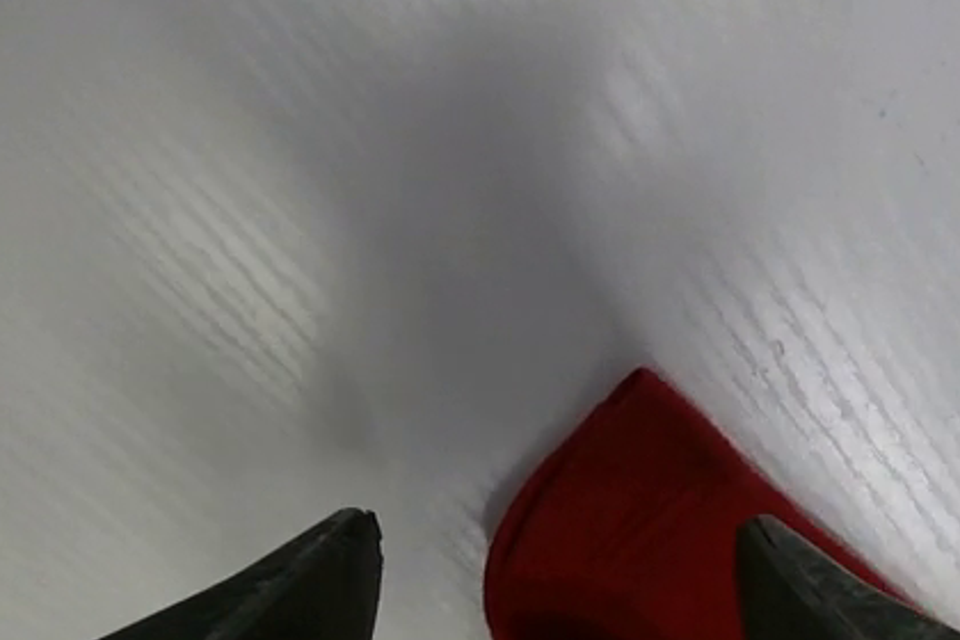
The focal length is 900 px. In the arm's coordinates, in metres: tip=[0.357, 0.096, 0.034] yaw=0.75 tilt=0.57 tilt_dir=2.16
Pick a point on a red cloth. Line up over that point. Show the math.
Red cloth: at (609, 579)
Going straight down, the gripper lands at: (549, 486)
Gap right in the image ≈ 0.011 m
Gap up in the image ≈ -0.020 m
Image right, in the arm's axes = (cos(yaw), sin(yaw)) = (cos(0.75), sin(0.75)) = (0.732, 0.682)
Image up, in the arm's axes = (-sin(yaw), cos(yaw)) = (-0.682, 0.732)
Move = gap right × image right + gap up × image up = 0.011 × (0.732, 0.682) + (-0.020) × (-0.682, 0.732) = (0.022, -0.007) m
New position = tip + move = (0.357, 0.096) + (0.022, -0.007) = (0.379, 0.089) m
Length of the move = √(0.022² + (-0.007)²) = 0.023 m
Lined up already (within 0.02 m)? 0.023 ≥ 0.02, so no
